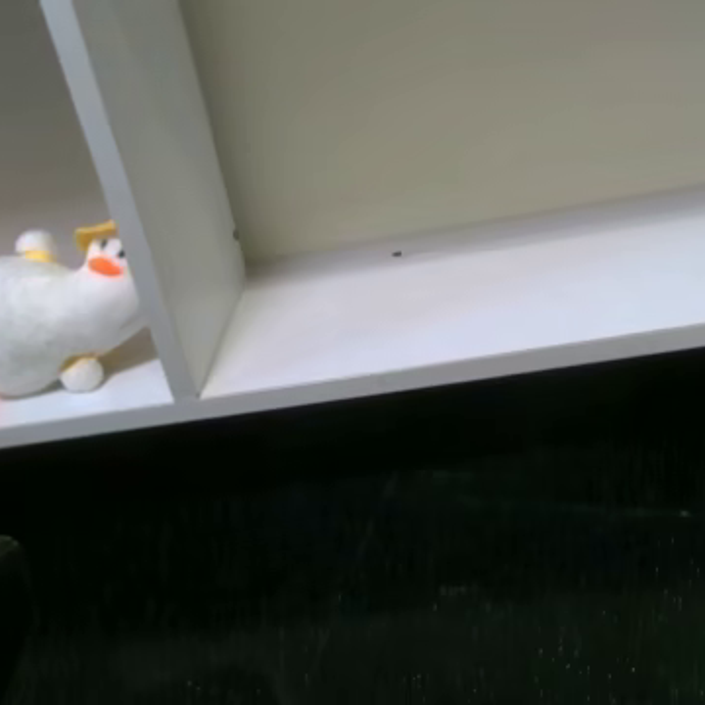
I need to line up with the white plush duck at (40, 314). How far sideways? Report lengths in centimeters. Left 16 cm.
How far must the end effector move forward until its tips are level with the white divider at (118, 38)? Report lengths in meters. 0.24 m.
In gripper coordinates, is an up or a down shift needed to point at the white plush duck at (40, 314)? Down.
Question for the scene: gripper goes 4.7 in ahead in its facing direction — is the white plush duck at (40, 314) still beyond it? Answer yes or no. Yes.
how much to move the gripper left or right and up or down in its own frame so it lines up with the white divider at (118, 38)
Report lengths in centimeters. Left 10 cm, up 7 cm.
